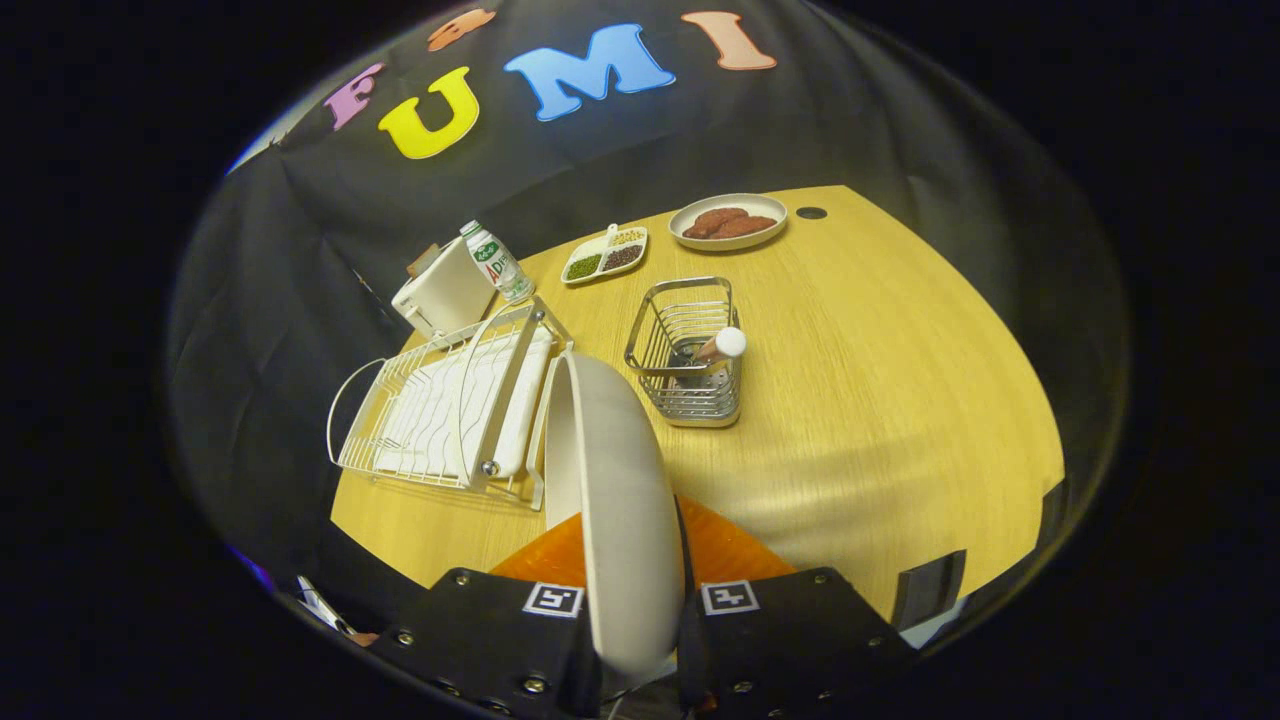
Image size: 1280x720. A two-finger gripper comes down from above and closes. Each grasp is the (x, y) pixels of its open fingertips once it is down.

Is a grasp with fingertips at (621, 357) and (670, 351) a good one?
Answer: Yes

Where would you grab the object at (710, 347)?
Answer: [[657, 379], [749, 375]]

